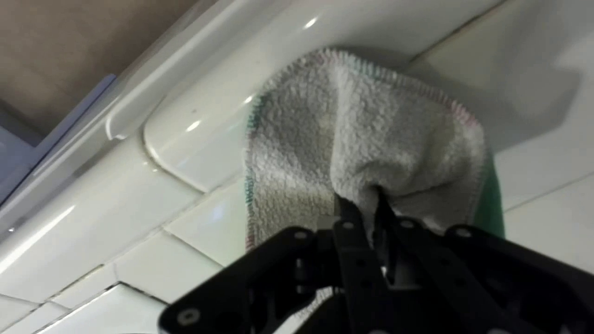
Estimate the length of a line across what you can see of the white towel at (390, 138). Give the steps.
Actual size ≈ 9.9 cm
Opposite edges: (246, 153), (483, 129)
Size in pixels = √((483 − 246)² + (153 − 129)²) = 238 px
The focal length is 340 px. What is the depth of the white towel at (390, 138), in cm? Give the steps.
Distance from the camera = focal length × actual size / size in pixels = 340 × 9.9 / 238 = 14.1 cm
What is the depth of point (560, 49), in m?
0.13
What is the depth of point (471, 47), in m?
0.13
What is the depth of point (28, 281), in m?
0.21
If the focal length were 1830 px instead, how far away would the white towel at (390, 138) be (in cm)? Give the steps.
Distance from the camera = focal length × actual size / size in pixels = 1830 × 9.9 / 238 = 76.1 cm
